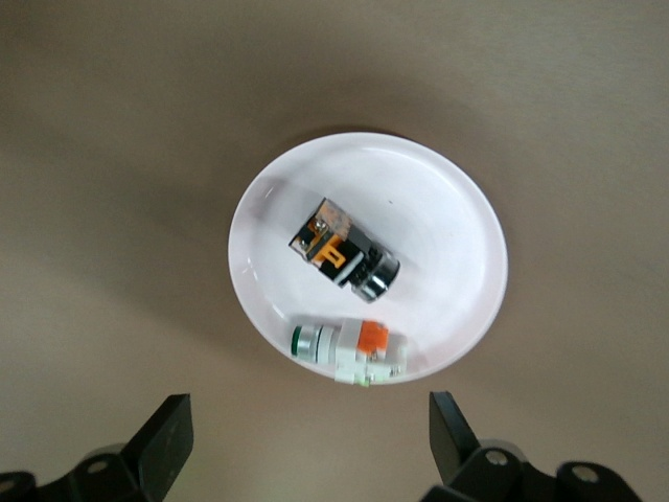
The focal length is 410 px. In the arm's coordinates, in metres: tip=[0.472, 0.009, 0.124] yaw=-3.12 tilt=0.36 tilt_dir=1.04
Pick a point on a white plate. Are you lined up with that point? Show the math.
White plate: pixel (398, 188)
Going straight down, the gripper lands at: (347, 285)
Error right in the image ~ 0.027 m
Error up in the image ~ 0.053 m
Image right, in the arm's axes = (cos(yaw), sin(yaw)) = (cos(-3.12), sin(-3.12)) = (-1.000, -0.022)
Image up, in the arm's axes = (-sin(yaw), cos(yaw)) = (0.022, -1.000)
Move = error right * image right + error up * image up = 0.027 * (-1.000, -0.022) + 0.053 * (0.022, -1.000) = (-0.026, -0.054) m
Goal = tip + move = (0.472, 0.009) + (-0.026, -0.054) = (0.446, -0.045) m
Length of the move = sqrt((-0.026)**2 + (-0.054)**2) = 0.060 m
Lined up (within 0.02 m)? 0.060 >= 0.02, so no
